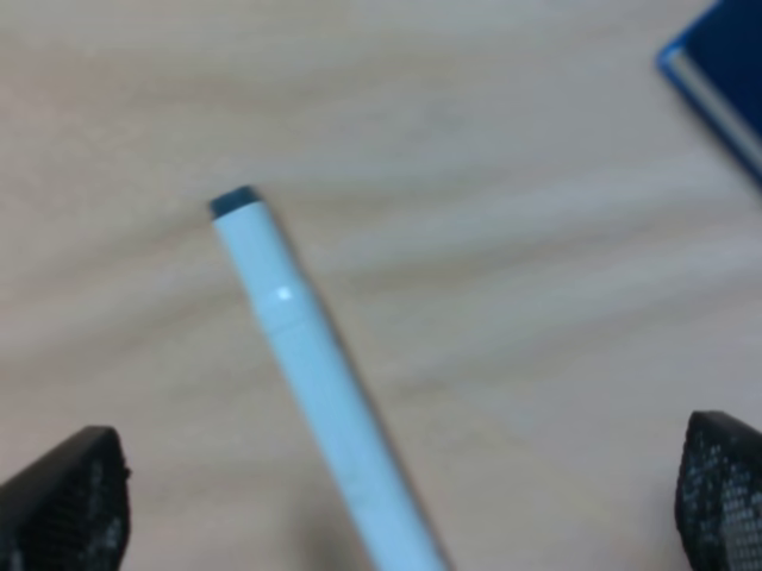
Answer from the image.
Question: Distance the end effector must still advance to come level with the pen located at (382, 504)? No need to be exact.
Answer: 5 cm.

